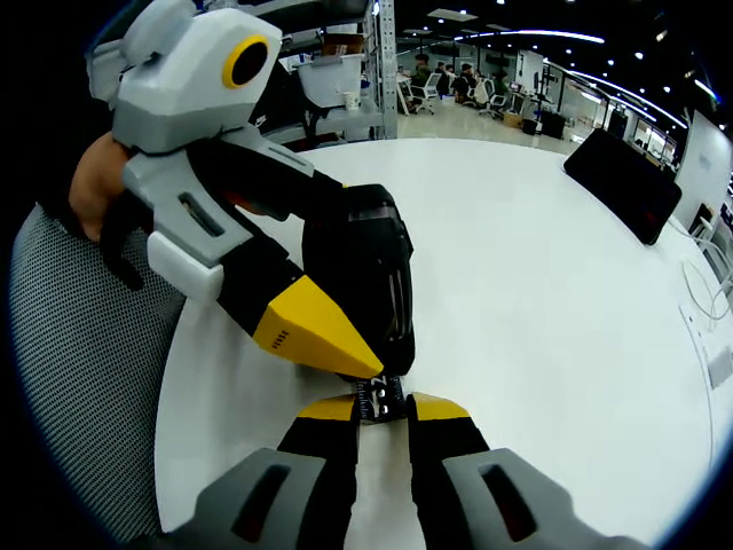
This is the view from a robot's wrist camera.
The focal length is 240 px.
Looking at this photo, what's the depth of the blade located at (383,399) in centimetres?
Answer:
Roughly 11.1 cm
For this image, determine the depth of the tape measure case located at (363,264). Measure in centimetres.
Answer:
Roughly 8.5 cm
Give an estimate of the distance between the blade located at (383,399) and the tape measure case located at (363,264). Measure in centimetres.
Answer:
Roughly 7.0 cm
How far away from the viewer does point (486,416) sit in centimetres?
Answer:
Roughly 10.8 cm
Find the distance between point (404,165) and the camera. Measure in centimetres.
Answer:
Roughly 30.7 cm
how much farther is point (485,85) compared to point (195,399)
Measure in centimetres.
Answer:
Roughly 300.2 cm
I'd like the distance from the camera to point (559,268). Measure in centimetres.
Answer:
Roughly 17.1 cm
